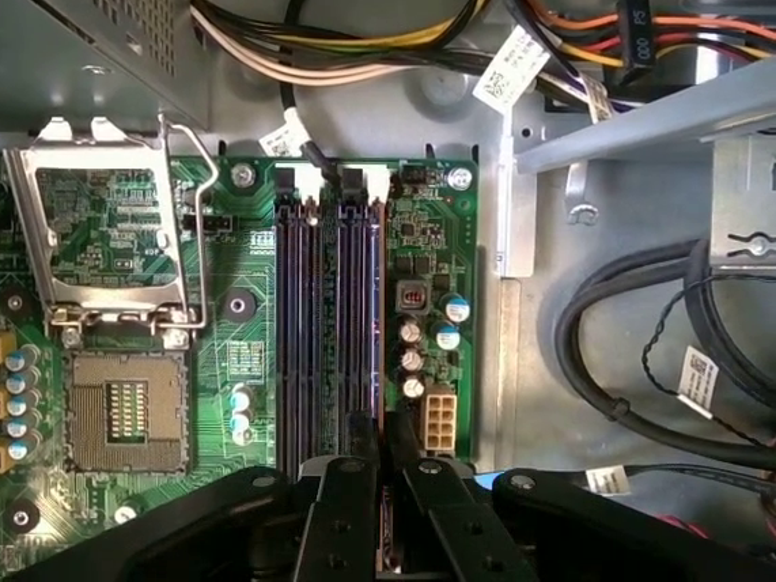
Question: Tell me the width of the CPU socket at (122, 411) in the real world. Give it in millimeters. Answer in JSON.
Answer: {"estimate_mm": 40}

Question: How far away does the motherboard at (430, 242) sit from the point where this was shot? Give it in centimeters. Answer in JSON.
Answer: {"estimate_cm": 18.1}

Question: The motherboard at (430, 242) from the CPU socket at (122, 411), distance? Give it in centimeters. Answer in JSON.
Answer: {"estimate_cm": 11.9}

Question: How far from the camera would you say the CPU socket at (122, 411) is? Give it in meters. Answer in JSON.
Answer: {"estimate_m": 0.181}

